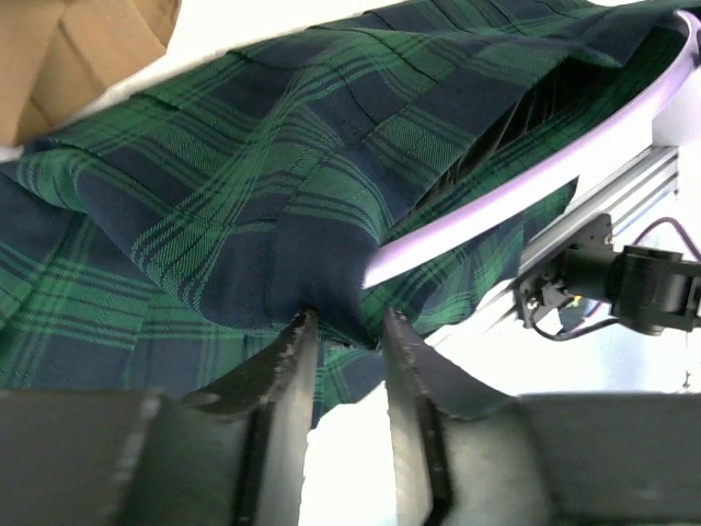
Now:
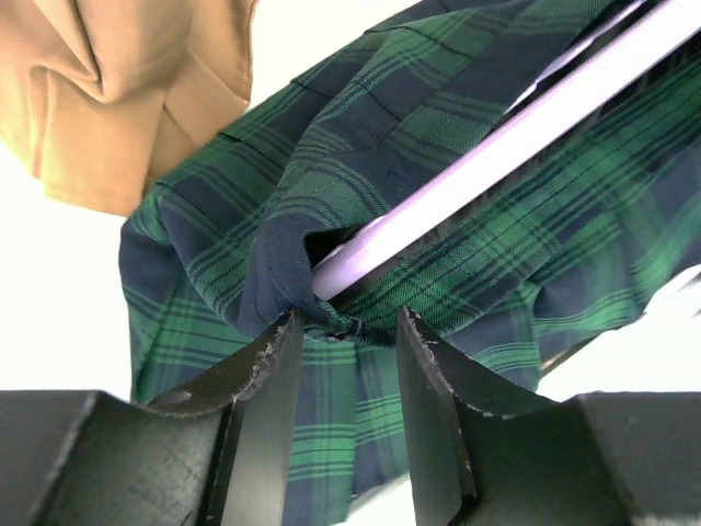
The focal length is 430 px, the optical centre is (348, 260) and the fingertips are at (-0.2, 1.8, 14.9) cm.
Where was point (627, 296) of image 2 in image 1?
[466, 297]
